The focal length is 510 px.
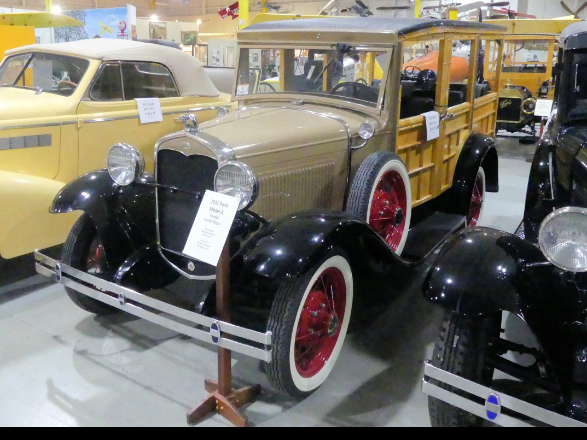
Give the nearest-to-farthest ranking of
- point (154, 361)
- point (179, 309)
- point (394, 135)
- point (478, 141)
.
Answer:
point (179, 309) < point (154, 361) < point (394, 135) < point (478, 141)

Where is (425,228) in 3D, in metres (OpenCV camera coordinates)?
(1.04, 0.07, 4.04)

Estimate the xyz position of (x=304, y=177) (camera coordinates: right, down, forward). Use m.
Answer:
(0.07, -0.25, 3.02)

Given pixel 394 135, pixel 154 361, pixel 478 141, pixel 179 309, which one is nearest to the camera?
pixel 179 309

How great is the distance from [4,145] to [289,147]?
7.67 ft

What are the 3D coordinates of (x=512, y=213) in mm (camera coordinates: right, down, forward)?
(2430, -73, 5722)

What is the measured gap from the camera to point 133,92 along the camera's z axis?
4772 millimetres

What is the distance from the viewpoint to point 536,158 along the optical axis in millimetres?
3595

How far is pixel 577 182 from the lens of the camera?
250 centimetres

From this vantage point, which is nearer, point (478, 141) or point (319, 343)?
point (319, 343)

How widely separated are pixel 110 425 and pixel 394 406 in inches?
53.5

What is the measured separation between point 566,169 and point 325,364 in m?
1.61

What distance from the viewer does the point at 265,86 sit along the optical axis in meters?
3.78

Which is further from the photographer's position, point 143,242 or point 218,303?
point 143,242

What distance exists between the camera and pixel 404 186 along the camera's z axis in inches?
131

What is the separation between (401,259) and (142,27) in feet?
45.5

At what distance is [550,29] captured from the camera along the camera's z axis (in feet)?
37.2

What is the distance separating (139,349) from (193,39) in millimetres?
13532

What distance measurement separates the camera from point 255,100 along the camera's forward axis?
374cm

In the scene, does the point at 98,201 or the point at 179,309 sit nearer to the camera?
the point at 179,309

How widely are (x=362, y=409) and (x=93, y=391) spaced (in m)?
1.37

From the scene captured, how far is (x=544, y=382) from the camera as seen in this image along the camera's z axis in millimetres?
2008

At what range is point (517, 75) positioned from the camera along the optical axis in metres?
10.7
